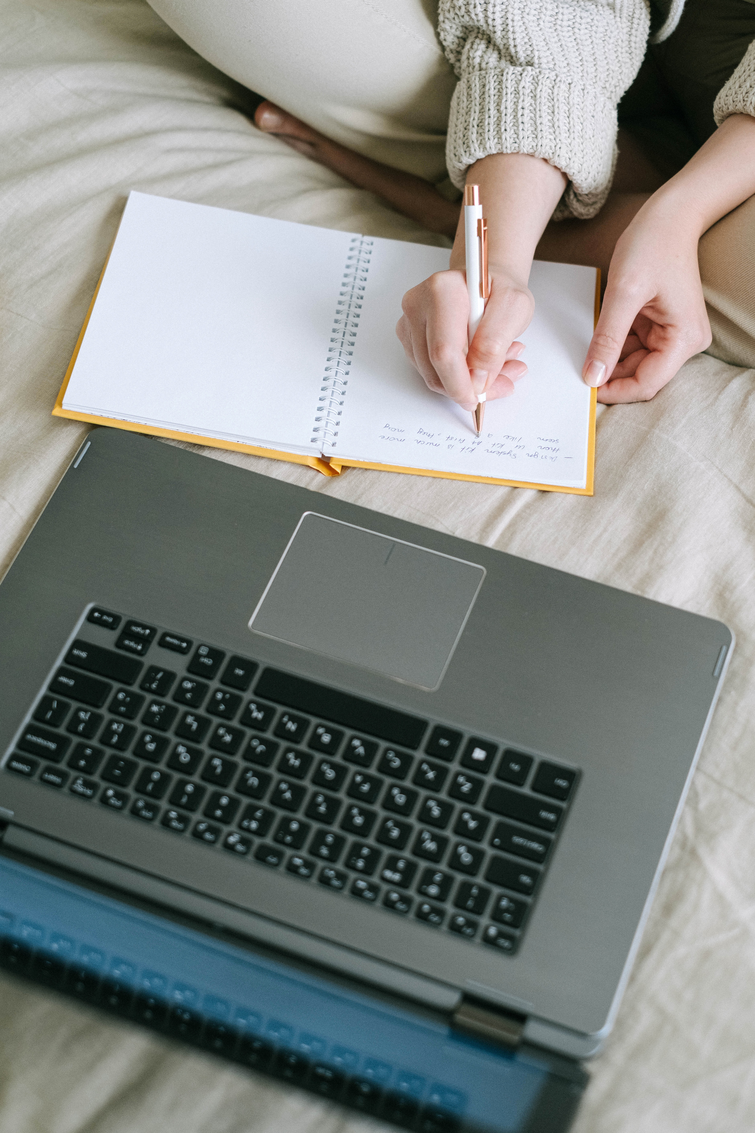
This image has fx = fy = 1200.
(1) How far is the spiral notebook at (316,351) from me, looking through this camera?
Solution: 692 millimeters.
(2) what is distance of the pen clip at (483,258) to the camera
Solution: 629 millimeters.
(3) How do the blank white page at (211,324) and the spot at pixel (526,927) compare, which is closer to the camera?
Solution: The spot at pixel (526,927).
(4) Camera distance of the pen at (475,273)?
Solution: 631 millimeters.
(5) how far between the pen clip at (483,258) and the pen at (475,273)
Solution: 9 millimeters.
